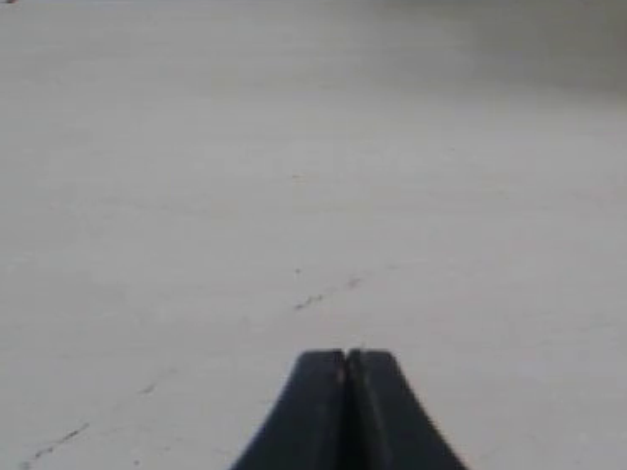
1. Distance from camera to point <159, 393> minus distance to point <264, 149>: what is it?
-141 millimetres, approximately.
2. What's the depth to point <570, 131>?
Around 490 millimetres.
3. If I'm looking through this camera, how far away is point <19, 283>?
Approximately 404 millimetres.
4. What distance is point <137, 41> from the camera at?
Maybe 610 millimetres.
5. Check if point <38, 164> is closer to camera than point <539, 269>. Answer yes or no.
no
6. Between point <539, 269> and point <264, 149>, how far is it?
They're about 179 millimetres apart.
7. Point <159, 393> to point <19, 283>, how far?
Straight line: 104 millimetres.
